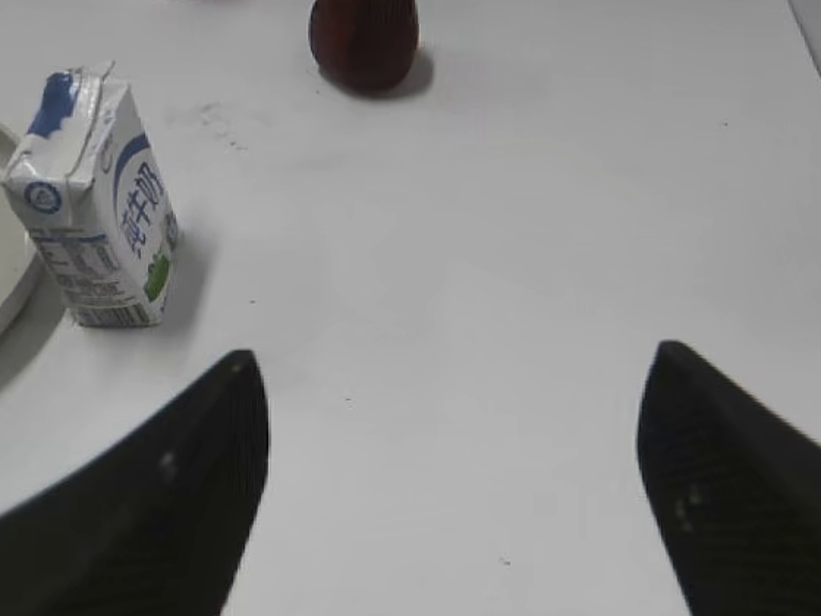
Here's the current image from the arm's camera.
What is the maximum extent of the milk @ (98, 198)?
12.2 cm
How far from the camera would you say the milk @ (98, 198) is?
30.1 cm
